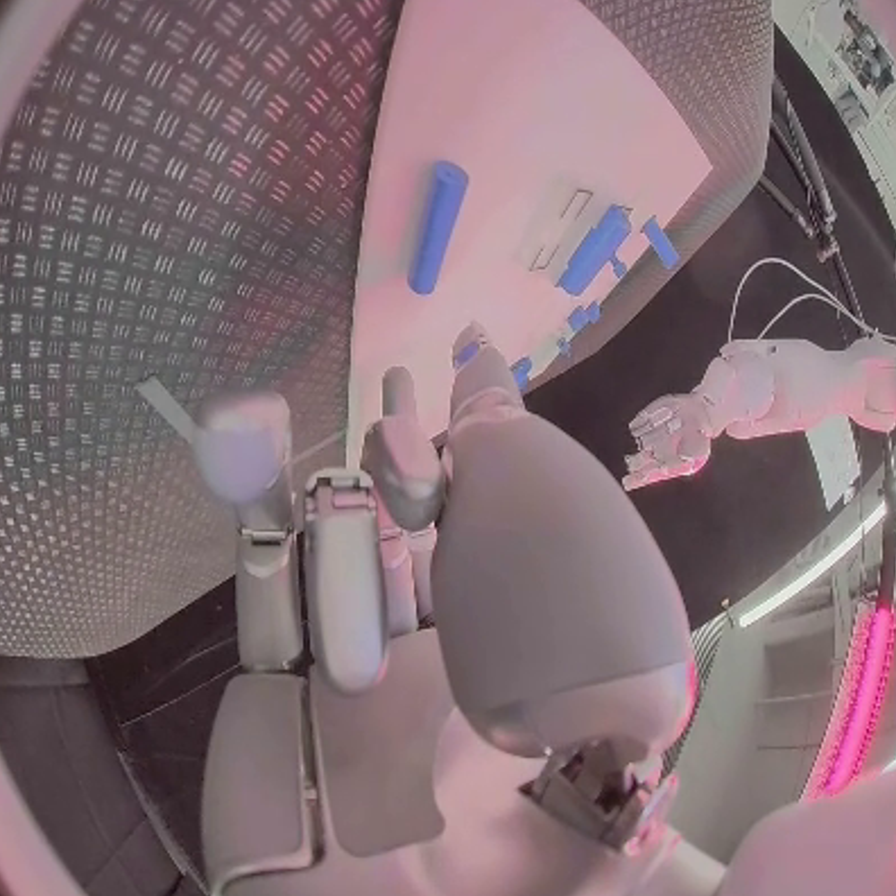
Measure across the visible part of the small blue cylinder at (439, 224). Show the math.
True size ~ 5.0 cm
Edge pixels: (423, 295), (453, 163)
Apparent size = sqrt((453 - 423)**2 + (295 - 163)**2) = 135 px
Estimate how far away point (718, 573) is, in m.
0.88
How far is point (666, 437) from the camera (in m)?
0.37
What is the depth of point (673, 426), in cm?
36.6
